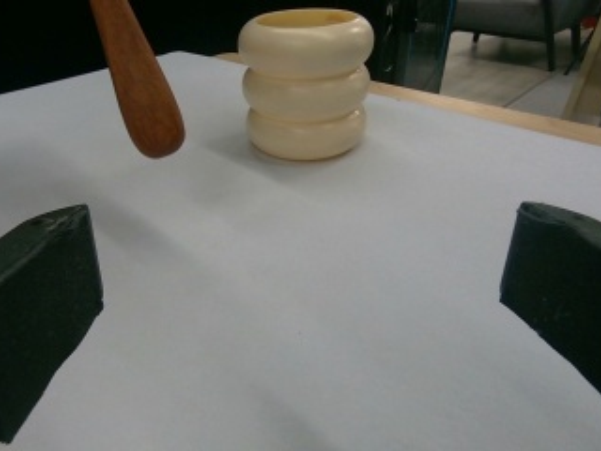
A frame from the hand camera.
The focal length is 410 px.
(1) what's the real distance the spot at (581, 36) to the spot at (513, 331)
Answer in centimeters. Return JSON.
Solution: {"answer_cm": 393.0}
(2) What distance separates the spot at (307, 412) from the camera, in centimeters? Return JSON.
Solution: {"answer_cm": 16.0}
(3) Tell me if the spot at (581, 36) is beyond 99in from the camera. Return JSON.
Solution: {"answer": true}
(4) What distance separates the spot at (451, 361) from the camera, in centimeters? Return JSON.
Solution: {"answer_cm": 17.9}
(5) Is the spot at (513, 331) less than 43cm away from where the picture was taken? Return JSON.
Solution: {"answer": true}
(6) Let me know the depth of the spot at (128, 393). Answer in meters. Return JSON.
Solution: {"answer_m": 0.165}
